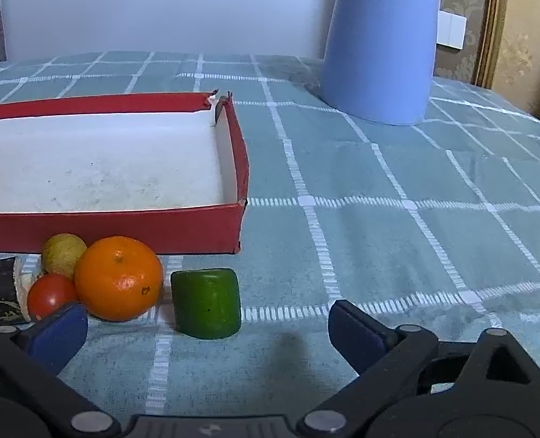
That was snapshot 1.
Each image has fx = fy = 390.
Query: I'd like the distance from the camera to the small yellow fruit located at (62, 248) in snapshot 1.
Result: 18.8 cm
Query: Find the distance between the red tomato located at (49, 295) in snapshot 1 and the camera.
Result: 16.7 cm
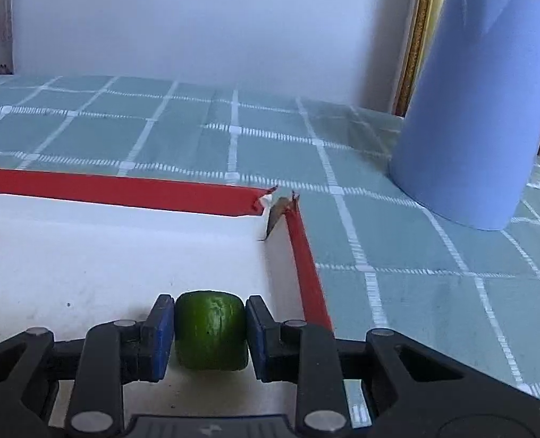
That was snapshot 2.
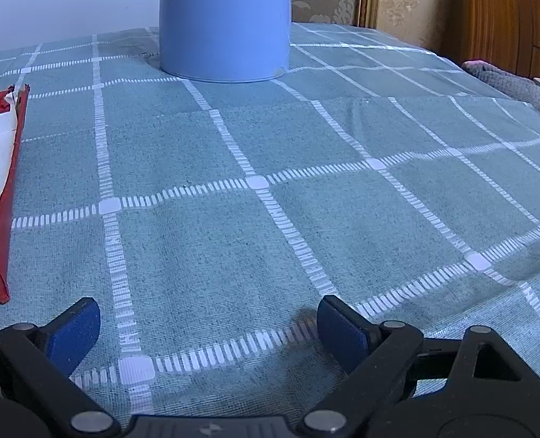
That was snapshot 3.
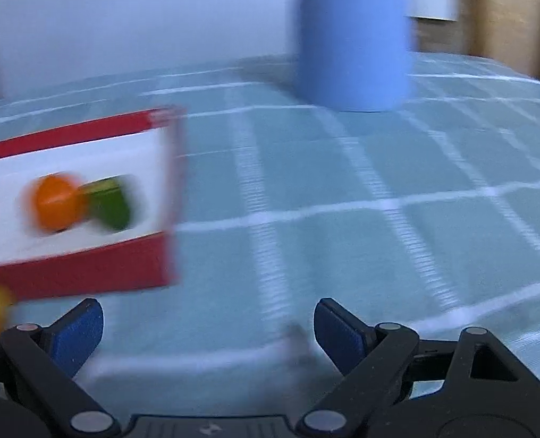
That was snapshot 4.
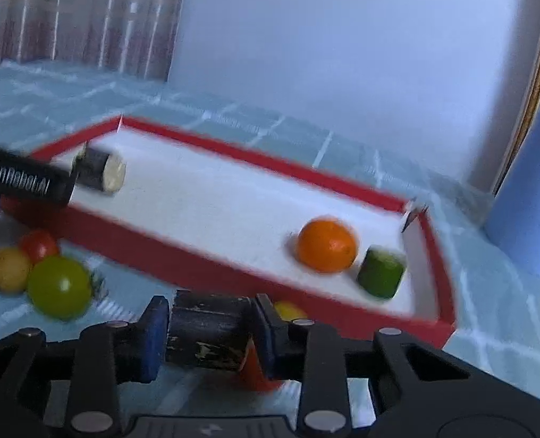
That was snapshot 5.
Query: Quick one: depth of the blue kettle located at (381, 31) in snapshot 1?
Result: 41.3 cm
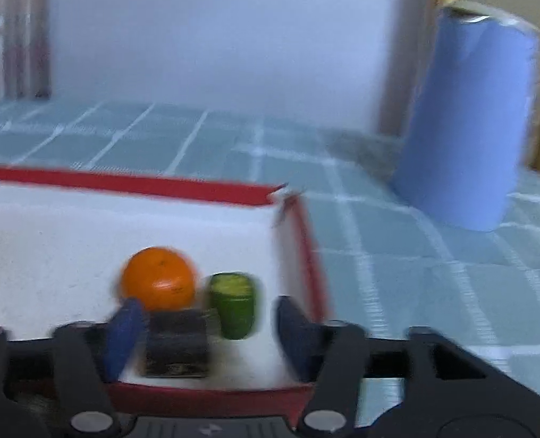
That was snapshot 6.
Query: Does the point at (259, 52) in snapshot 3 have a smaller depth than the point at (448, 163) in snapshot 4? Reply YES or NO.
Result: NO
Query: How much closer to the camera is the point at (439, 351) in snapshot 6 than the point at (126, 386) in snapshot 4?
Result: 6.6 cm
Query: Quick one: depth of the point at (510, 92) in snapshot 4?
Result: 48.3 cm
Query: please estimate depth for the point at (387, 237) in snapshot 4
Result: 23.3 cm
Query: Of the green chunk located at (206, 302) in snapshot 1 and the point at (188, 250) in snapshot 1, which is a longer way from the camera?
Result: the point at (188, 250) in snapshot 1
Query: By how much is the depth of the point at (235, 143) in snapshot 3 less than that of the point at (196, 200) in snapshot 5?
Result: 5.4 cm
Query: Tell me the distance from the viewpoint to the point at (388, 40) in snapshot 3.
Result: 64.5 cm
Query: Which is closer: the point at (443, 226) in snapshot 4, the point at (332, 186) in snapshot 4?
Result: the point at (443, 226) in snapshot 4
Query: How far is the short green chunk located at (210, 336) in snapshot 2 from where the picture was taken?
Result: 12.9 cm
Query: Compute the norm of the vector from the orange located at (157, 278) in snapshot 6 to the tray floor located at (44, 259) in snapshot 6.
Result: 10.0 cm
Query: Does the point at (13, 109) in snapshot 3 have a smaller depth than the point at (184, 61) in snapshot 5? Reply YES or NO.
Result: YES
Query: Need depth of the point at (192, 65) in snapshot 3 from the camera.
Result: 37.6 cm
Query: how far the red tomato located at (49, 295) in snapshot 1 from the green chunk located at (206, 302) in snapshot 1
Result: 7.7 cm
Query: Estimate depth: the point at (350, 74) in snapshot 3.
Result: 43.9 cm
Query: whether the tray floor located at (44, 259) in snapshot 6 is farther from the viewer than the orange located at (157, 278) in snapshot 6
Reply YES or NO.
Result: YES
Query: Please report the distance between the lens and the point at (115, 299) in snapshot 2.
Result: 19.2 cm
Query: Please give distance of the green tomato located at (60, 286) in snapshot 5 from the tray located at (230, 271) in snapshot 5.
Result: 9.0 cm
